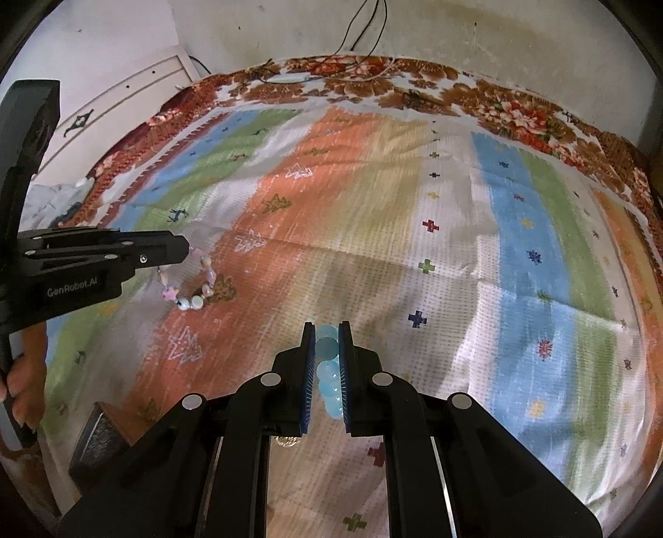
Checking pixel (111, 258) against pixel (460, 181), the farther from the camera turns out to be pixel (460, 181).
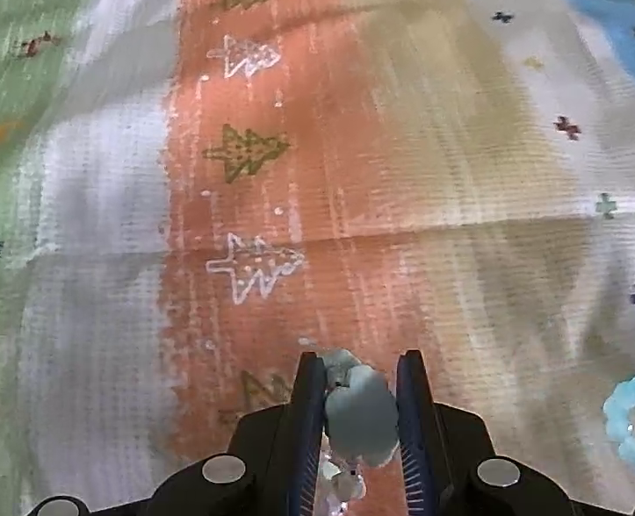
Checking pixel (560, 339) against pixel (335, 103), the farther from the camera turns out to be pixel (335, 103).
